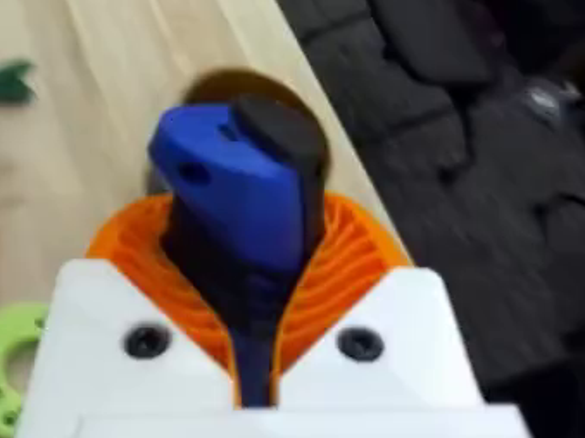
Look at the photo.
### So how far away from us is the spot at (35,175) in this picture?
48.6 centimetres

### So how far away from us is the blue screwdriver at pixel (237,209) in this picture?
15.7 centimetres

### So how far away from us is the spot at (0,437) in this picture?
37.8 centimetres

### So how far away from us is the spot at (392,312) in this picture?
14.2 centimetres

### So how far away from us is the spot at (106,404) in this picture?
11.9 centimetres

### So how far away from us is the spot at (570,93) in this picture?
303.2 centimetres

